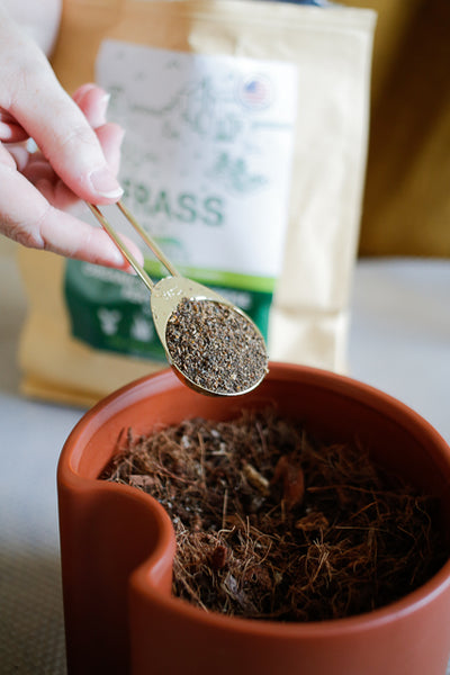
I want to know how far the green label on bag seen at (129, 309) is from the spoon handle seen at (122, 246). About 5 in.
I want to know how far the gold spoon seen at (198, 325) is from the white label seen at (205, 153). About 5 in.
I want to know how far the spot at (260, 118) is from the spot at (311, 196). About 2 in.
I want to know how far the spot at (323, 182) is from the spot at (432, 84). About 7 in.
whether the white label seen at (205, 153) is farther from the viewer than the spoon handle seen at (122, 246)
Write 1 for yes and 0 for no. 1
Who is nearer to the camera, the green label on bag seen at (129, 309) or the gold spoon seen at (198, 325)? The gold spoon.
